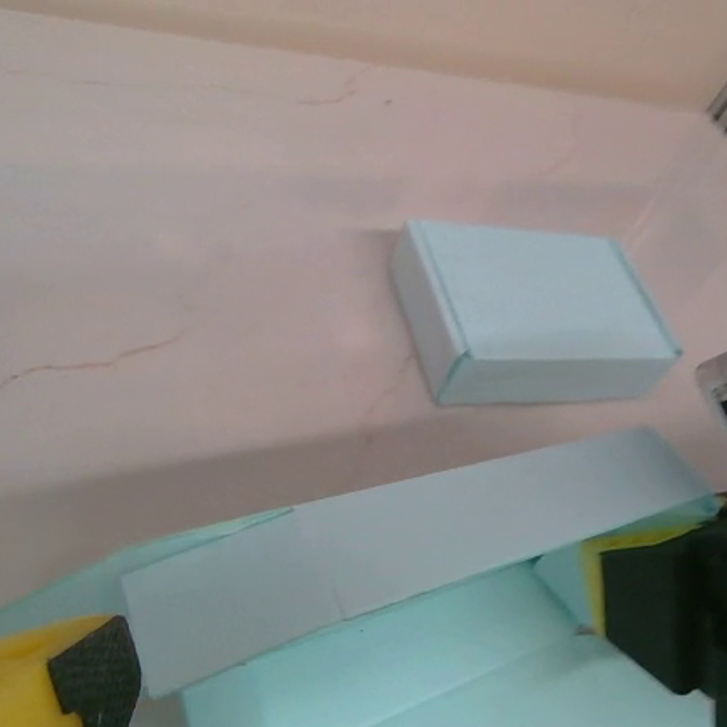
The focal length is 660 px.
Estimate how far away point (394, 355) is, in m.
0.37
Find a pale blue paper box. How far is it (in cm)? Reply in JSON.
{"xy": [520, 314], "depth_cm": 36.2}
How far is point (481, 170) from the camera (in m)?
0.51
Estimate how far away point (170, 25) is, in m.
0.47
